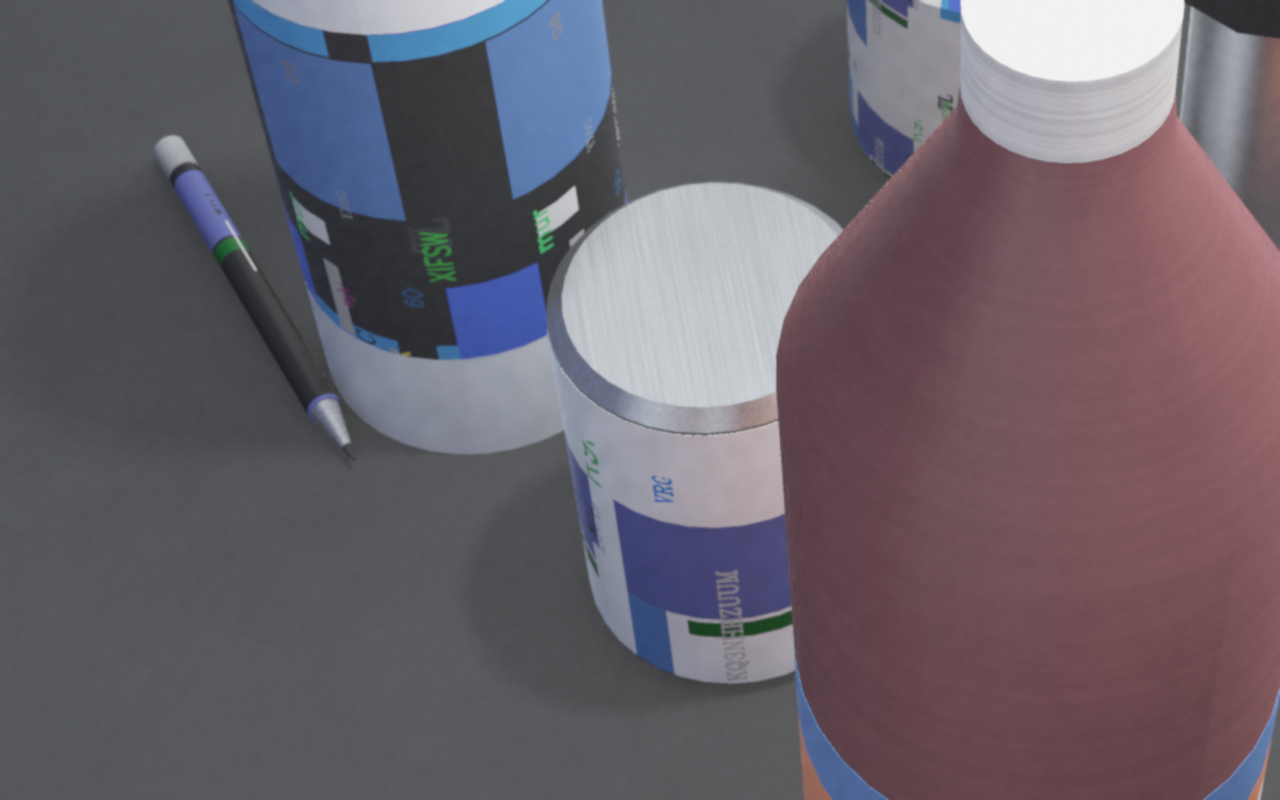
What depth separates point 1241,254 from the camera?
1.316 feet

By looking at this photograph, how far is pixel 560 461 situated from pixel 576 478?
0.080 m

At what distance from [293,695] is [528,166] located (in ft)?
0.483

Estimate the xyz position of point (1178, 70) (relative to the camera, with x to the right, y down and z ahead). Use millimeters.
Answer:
(157, -96, 792)

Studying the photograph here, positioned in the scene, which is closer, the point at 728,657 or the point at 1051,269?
the point at 1051,269

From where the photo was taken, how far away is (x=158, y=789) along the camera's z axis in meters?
0.669

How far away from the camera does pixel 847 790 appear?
48.6 centimetres

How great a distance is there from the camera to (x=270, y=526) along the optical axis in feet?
2.349

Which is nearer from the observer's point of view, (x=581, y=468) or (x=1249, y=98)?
(x=1249, y=98)

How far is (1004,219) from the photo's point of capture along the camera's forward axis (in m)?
0.384

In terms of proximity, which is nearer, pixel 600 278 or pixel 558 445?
pixel 600 278

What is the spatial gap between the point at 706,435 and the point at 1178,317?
209 millimetres

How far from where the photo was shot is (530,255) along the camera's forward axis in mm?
672

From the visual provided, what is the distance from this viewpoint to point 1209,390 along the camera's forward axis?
1.304 ft

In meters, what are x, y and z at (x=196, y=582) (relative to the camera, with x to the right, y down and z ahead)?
(-0.115, 0.048, 0.707)

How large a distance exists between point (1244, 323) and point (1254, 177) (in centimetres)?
21.5

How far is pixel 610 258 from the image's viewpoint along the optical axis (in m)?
0.617
